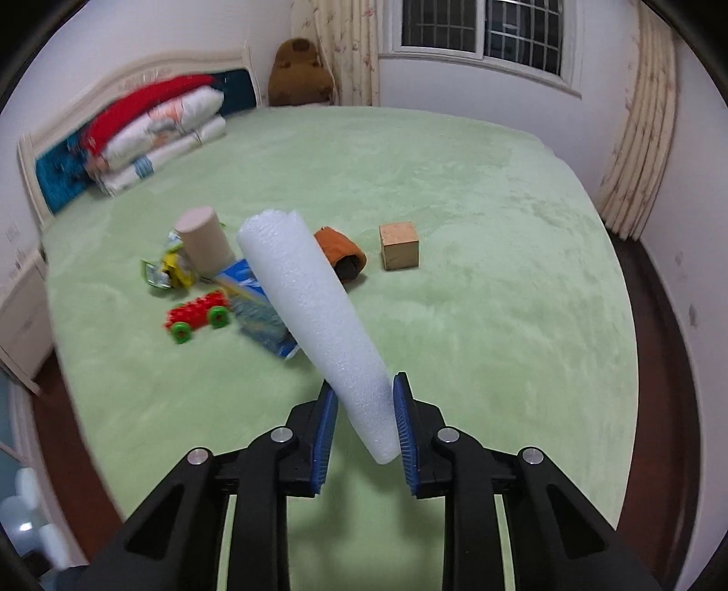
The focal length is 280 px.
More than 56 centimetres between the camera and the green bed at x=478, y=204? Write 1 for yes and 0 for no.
0
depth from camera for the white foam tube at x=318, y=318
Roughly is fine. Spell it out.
ten centimetres
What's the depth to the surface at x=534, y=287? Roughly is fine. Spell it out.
twenty-five centimetres
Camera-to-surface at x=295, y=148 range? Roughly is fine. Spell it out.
sixty-four centimetres
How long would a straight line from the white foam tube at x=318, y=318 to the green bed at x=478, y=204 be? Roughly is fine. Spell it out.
thirty-seven centimetres
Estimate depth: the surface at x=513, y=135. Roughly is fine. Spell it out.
eighty-six centimetres
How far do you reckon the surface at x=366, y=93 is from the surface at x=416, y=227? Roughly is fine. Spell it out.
two hundred eleven centimetres
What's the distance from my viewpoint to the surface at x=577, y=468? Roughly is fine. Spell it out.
thirteen centimetres
